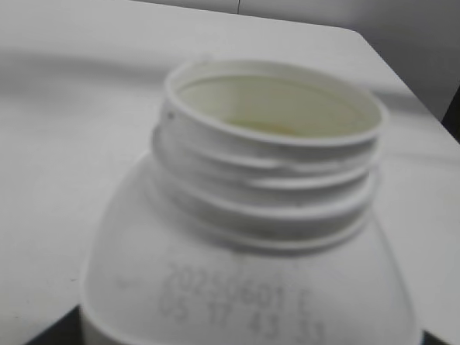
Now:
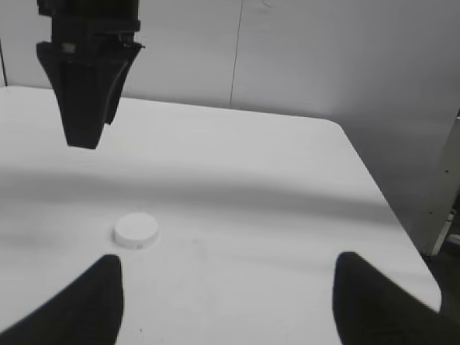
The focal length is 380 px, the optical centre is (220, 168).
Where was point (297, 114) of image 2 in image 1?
[310, 21]
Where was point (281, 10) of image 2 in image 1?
out of view
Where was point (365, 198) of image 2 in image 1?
[390, 93]
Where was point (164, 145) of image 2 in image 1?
[162, 37]
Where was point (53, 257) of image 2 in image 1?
[31, 125]
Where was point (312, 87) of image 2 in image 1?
out of view
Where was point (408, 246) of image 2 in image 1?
[441, 134]
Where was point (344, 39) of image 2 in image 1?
out of view
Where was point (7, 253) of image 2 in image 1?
out of view
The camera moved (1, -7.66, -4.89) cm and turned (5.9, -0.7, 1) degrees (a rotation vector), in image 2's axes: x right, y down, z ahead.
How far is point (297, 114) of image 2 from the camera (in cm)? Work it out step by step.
Match in image 1: (310, 21)
Lens distortion: small
Without the rotation = (310, 21) rotated by (-5.9, 0.7, -1) degrees = (310, 63)
Shift in y = 63 - 114 = -51 px
Pixels from centre = 63 - 168 = -105 px
Depth = (focal length * move down - pixels from centre * move ahead) / shift = (380 * (-7.66) - (-105) * (-4.89)) / (-51) = (-2910.8 - 513.45) / (-51) = -3424.25 / (-51) = 67.1 cm
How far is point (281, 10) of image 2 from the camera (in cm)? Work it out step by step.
Match in image 1: out of view, so can't triangulate
Estimated depth ~ 60.4 cm
